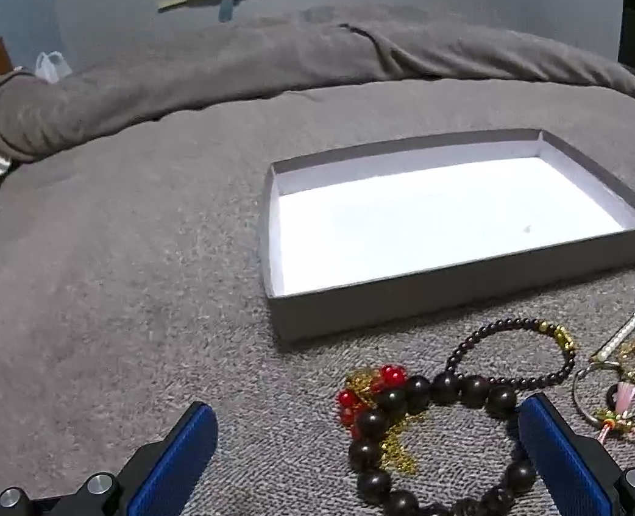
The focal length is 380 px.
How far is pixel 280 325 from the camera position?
206 mm

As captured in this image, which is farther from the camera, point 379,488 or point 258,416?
point 258,416

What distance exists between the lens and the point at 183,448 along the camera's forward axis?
0.09 meters

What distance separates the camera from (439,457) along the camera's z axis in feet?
0.47

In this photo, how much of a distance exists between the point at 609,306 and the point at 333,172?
0.26 meters

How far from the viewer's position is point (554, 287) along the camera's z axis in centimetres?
21.1

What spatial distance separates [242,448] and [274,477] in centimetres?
2.3

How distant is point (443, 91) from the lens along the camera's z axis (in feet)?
1.99

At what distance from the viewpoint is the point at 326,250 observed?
28.2cm

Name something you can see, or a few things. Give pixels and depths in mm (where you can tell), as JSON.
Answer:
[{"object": "thin dark bead bracelet", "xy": [510, 329]}, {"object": "empty grey box", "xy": [449, 295], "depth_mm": 204}]

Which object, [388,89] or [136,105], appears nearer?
[388,89]

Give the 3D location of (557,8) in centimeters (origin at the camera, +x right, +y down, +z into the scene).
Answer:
(136.3, -159.7, 156.7)

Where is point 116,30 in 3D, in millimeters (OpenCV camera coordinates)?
(-1243, -1376, 1704)

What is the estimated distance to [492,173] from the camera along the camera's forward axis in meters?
0.34

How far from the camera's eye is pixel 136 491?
65 mm

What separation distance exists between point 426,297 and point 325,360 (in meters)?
0.07

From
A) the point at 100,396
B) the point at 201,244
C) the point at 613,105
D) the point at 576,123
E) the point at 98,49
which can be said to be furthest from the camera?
the point at 98,49

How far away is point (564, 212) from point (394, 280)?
0.649ft
